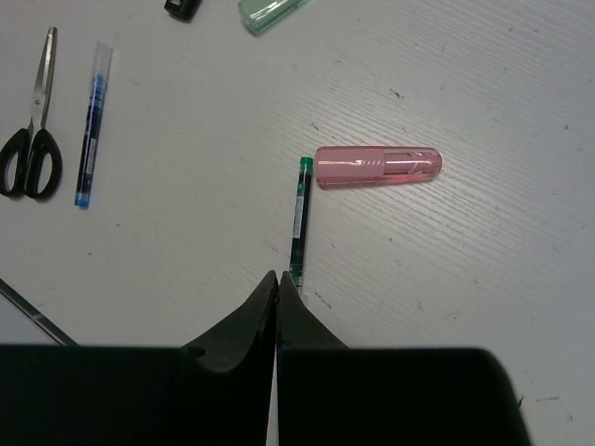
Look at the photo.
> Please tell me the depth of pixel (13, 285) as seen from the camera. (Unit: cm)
34.1 centimetres.
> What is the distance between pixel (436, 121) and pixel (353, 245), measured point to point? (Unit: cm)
10.3 centimetres.
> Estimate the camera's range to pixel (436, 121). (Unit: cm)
27.4 centimetres.
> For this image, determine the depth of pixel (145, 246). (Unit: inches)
12.4 inches.
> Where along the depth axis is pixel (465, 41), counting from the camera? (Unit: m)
0.276 metres.
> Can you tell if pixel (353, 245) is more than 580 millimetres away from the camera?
No.
